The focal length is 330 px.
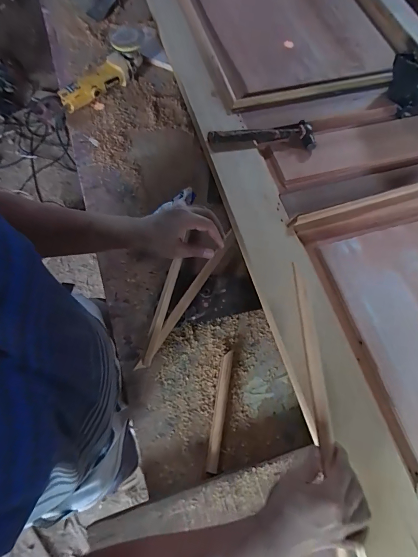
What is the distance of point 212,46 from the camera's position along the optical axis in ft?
2.934

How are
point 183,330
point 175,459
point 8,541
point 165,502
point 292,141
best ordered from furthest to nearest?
1. point 292,141
2. point 183,330
3. point 175,459
4. point 165,502
5. point 8,541

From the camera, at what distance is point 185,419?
2.029 feet

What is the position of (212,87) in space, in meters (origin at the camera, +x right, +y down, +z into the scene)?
(0.009, -0.492, 0.840)

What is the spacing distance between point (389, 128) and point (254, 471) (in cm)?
83.6

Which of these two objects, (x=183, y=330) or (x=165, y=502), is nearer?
(x=165, y=502)

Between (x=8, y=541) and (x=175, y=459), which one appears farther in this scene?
(x=175, y=459)

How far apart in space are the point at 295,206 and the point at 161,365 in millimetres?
426

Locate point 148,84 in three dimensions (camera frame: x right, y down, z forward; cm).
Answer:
(-18.9, -60.3, 101.1)

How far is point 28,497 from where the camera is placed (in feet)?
0.889

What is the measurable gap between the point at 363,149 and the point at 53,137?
200.7 cm

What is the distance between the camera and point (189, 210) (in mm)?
532

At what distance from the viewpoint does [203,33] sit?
36.27 inches

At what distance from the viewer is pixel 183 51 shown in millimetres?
953

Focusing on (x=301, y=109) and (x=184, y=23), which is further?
(x=184, y=23)

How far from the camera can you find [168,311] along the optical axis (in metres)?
0.669

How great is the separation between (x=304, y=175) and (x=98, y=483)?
29.43 inches

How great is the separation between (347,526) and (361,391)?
0.698ft

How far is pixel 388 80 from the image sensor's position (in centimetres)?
84.2

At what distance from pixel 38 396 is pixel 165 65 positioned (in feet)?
3.495

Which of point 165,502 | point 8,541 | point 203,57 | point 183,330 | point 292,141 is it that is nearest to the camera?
point 8,541

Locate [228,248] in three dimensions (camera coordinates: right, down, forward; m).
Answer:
(0.044, -0.069, 0.742)

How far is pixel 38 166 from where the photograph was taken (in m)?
2.043
